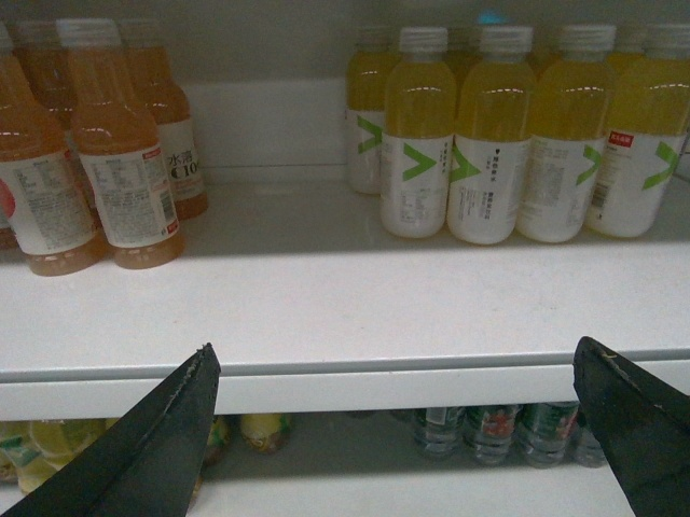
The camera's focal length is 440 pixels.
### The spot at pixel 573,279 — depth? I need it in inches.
The spot at pixel 573,279 sits about 14.5 in away.

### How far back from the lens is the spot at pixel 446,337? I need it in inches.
Somewhere near 12.0 in.

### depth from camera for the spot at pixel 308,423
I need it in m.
Its depth is about 0.591 m.

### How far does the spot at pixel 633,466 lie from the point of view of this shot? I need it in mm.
I'd say 82 mm.

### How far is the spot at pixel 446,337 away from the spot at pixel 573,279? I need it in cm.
That's roughly 14.2 cm.

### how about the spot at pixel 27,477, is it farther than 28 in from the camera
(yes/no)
no

